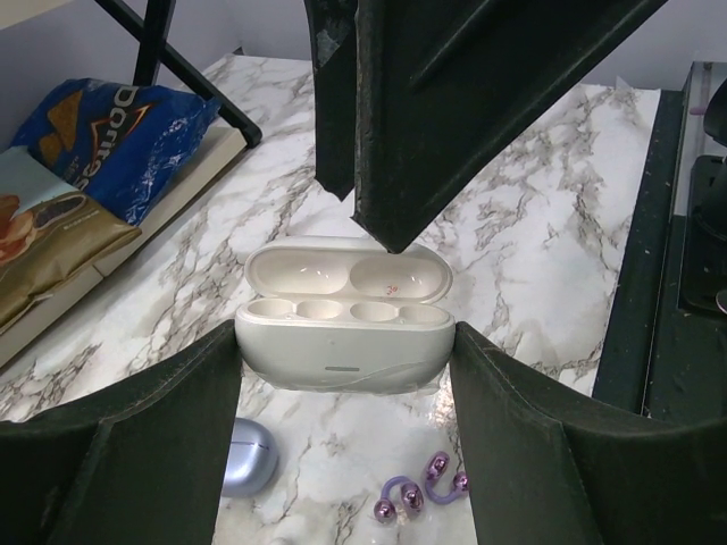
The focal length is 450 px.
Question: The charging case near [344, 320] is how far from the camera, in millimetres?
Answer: about 129 millimetres

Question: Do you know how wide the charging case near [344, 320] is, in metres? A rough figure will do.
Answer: about 0.06 metres

